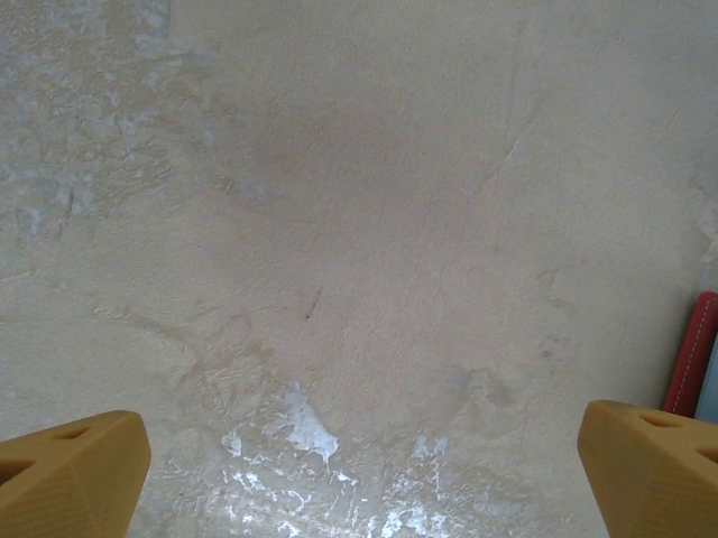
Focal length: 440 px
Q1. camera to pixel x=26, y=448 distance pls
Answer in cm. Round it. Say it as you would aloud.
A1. seven centimetres

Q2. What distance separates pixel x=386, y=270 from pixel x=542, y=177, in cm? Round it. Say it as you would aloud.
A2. eight centimetres

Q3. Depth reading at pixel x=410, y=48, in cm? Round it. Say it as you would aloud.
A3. nineteen centimetres

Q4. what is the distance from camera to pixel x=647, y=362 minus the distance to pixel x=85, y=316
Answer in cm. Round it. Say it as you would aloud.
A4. four centimetres

